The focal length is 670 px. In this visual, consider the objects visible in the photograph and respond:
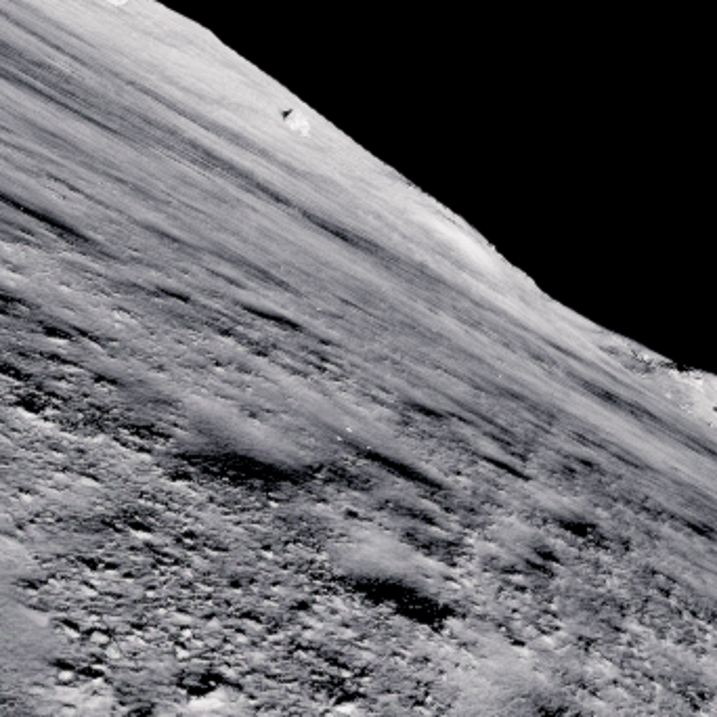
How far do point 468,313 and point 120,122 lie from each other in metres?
15.5

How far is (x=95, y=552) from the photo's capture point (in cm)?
259

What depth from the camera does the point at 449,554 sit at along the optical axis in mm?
4299

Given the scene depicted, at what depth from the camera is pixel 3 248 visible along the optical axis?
5.20 meters

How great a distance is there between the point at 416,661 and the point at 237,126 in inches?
2693

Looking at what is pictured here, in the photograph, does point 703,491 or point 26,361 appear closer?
point 26,361

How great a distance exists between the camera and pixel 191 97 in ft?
216

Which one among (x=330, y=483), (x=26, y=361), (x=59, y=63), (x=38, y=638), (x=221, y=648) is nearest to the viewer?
(x=38, y=638)

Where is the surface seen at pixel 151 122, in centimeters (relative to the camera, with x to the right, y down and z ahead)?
(-852, -980, 2933)

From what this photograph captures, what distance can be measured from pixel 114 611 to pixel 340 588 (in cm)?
119

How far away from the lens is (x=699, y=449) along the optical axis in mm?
31209

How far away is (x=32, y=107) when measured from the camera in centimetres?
1323

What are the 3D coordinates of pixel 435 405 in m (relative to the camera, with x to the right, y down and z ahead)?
(0.98, 0.60, 8.27)

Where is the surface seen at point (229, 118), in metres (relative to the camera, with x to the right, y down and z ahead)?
(-12.29, -23.30, 67.90)

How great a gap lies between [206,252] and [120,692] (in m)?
7.84

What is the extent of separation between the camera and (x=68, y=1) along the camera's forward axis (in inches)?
2783

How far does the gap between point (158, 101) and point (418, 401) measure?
43.3 meters

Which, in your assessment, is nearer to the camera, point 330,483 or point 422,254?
point 330,483

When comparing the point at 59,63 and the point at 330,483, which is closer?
the point at 330,483

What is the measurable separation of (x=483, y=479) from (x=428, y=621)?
314 centimetres

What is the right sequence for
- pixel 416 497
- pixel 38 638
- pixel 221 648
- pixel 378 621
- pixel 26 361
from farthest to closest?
pixel 416 497 > pixel 26 361 > pixel 378 621 > pixel 221 648 > pixel 38 638

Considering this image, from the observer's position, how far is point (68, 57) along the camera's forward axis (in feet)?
121

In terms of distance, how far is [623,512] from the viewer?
847cm
